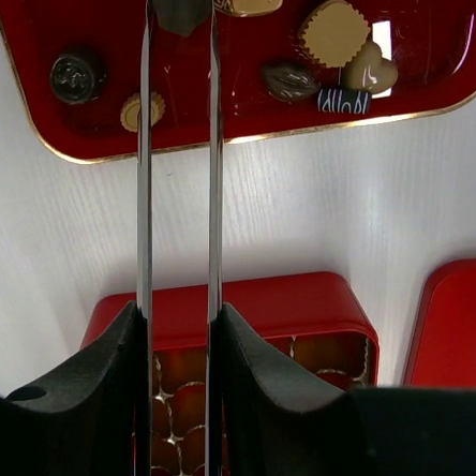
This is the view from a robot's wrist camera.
Operator: Panning a tight window horizontally from the heart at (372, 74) toward the dark round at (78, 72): is that a pan to the left or right?
Robot: left
Operator: If the dark round were packed so it is in the same image column as the red lid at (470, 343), would that mean pushing it left?
Robot: no
